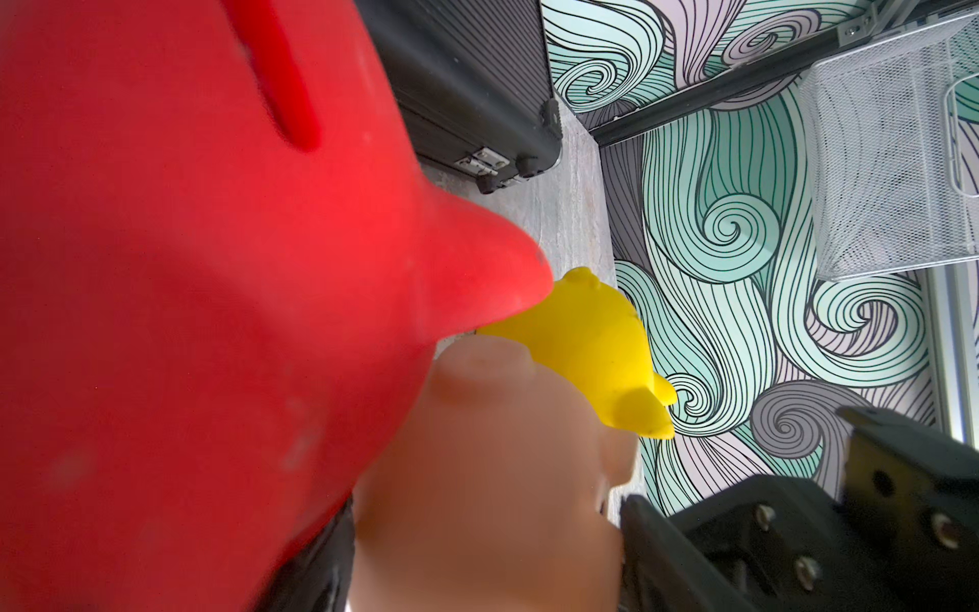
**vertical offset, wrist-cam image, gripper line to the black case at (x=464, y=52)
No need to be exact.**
About 5 in up.

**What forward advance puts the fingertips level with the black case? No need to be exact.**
Approximately 5 in.

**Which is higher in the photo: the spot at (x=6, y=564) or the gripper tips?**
In the photo, the gripper tips appear higher than the spot at (x=6, y=564).

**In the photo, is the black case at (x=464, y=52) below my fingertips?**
No.

